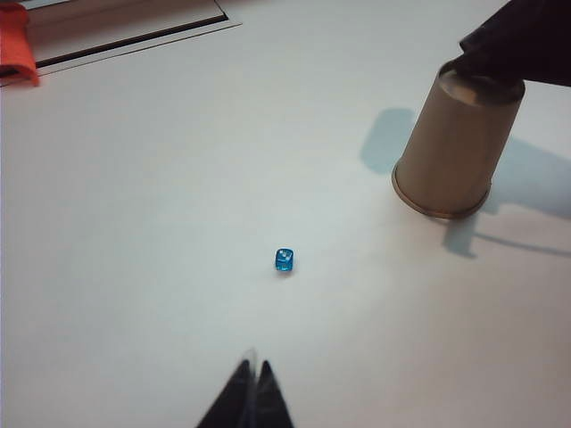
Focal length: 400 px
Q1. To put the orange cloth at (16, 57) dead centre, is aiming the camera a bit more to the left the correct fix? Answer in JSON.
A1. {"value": "yes"}

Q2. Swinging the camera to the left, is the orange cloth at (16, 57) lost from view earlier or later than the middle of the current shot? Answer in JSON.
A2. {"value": "later"}

